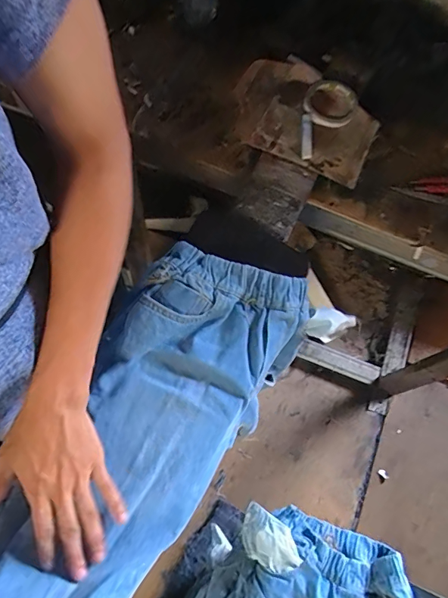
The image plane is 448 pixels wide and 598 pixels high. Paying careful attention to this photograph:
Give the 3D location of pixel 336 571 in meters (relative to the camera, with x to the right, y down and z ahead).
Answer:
(0.208, 0.504, 0.782)

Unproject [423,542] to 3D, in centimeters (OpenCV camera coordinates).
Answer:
(61.8, 75.4, 130.7)

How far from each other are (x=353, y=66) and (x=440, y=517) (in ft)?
4.328

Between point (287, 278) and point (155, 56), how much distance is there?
25.23 inches

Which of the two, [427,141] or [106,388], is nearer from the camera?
[106,388]

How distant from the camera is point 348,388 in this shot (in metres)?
1.385

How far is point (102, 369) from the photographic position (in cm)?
52.4

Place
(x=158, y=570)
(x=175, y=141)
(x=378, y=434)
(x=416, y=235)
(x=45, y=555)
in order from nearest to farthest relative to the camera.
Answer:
(x=45, y=555) → (x=416, y=235) → (x=175, y=141) → (x=158, y=570) → (x=378, y=434)

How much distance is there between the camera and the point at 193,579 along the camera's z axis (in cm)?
119.8

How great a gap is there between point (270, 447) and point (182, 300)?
963mm

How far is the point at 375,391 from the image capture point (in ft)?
4.502

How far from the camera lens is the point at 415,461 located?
1359 millimetres

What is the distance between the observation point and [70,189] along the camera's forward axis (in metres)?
0.377

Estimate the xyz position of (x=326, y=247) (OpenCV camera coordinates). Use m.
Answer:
(0.370, -0.187, 1.524)

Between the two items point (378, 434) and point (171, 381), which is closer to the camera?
point (171, 381)

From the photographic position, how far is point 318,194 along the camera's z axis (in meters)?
0.693

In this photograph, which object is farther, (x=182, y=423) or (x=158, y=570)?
(x=158, y=570)

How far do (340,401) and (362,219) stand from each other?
0.855 metres

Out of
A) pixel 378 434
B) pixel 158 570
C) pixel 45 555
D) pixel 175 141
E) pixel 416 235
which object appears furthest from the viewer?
pixel 378 434

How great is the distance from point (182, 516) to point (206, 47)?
0.839 meters

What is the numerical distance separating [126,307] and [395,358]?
44.21 inches

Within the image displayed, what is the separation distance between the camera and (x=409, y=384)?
1219 mm

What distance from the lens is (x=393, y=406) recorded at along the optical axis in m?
1.381
